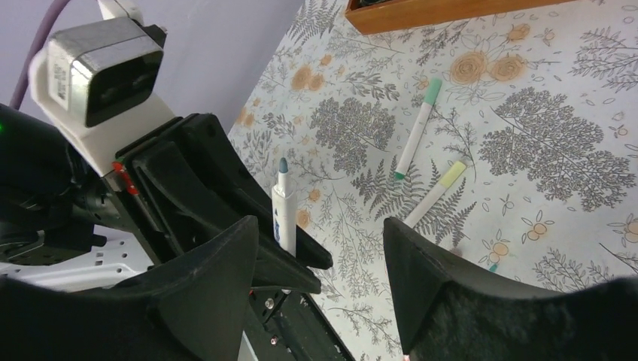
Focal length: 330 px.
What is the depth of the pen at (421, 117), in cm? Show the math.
Physical size ~ 12.5 cm
Edge pixels: (398, 179), (437, 78)
Size in pixels = sqrt((437 - 398)**2 + (179 - 78)**2) = 108 px
Depth = focal length * physical size / size in pixels = 330 * 12.5 / 108 = 38.2 cm
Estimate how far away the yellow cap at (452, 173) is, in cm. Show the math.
Physical size ~ 3.0 cm
Edge pixels: (442, 185), (463, 163)
Size in pixels = sqrt((463 - 442)**2 + (185 - 163)**2) = 30 px
Depth = focal length * physical size / size in pixels = 330 * 3.0 / 30 = 33.0 cm
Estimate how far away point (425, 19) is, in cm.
39.8
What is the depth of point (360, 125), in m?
0.442
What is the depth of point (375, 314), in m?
0.363
